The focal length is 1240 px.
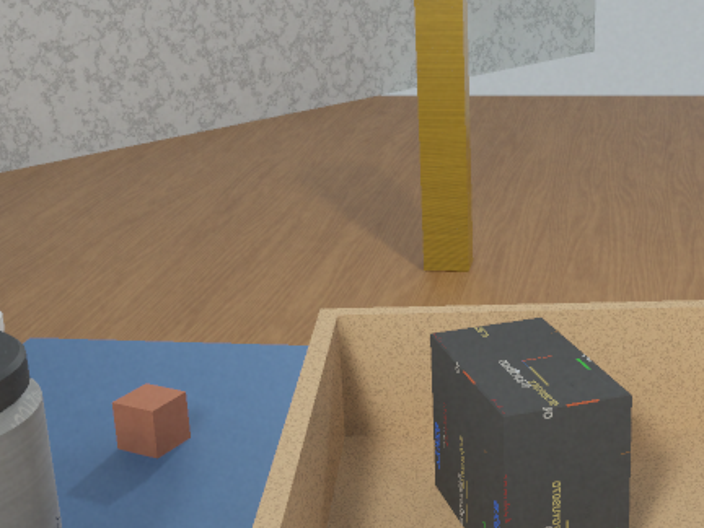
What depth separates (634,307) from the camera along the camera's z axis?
657 millimetres

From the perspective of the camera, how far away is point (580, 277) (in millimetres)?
2886

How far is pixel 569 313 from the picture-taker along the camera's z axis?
0.66 meters

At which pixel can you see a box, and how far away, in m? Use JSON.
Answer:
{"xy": [530, 444], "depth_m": 0.518}

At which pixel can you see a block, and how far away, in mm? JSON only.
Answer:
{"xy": [152, 421], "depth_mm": 681}

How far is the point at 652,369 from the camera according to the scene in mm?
665

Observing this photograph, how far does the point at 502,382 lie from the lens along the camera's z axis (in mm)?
543

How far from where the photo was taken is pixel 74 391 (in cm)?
78.3
